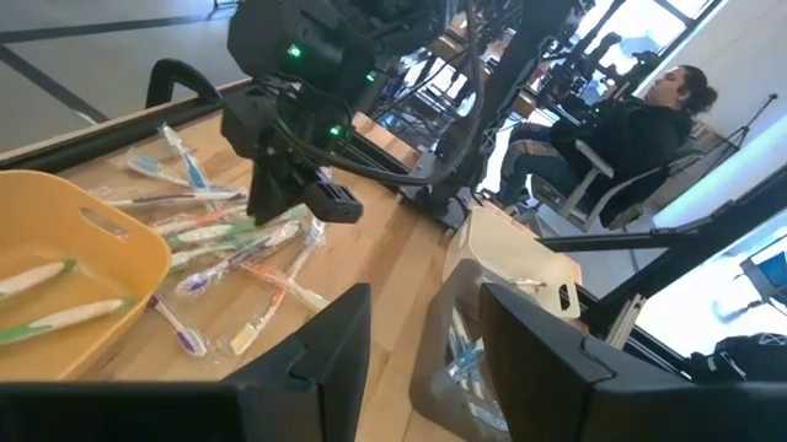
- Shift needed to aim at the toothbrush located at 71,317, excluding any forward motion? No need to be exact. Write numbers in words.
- Left twenty-seven centimetres / down twelve centimetres.
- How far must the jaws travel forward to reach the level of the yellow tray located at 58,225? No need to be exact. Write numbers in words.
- Twenty-two centimetres.
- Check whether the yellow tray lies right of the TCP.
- No.
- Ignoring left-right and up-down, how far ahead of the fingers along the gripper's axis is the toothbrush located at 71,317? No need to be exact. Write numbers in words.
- Seventeen centimetres.
